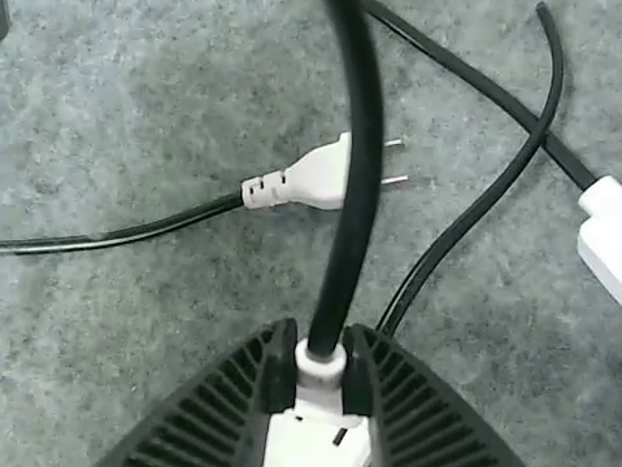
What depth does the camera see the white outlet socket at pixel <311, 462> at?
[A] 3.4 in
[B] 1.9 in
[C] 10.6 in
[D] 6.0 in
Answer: [D] 6.0 in
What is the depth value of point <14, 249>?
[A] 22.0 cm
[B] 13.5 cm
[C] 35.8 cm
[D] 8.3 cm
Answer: [A] 22.0 cm
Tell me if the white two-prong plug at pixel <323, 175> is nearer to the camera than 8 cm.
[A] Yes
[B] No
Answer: [B] No
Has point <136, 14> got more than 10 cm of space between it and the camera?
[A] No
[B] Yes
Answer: [B] Yes
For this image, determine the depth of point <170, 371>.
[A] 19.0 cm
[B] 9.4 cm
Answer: [A] 19.0 cm
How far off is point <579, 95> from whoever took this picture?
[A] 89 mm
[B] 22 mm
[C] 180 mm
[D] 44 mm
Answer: [C] 180 mm
